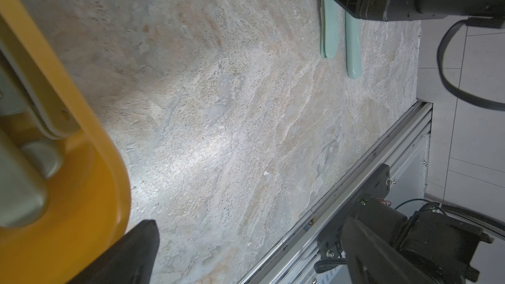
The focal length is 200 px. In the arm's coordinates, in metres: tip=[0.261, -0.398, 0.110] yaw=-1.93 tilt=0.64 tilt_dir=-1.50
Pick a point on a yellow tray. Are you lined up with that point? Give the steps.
Yellow tray: pixel (42, 252)
Spot straight below the gripper: (190, 157)
Gap right in the image ~ -0.088 m
Gap up in the image ~ -0.019 m
Image right, in the arm's axes = (cos(yaw), sin(yaw)) = (cos(-1.93), sin(-1.93)) = (-0.352, -0.936)
Image up, in the arm's axes = (-sin(yaw), cos(yaw)) = (0.936, -0.352)
Move = gap right * image right + gap up * image up = -0.088 * (-0.352, -0.936) + (-0.019) * (0.936, -0.352) = (0.013, 0.089) m
Goal = tip + move = (0.261, -0.398) + (0.013, 0.089) = (0.274, -0.309) m
Distance to move = sqrt(0.013**2 + 0.089**2) = 0.090 m
Lined up (within 0.02 m)? 0.090 >= 0.02, so no
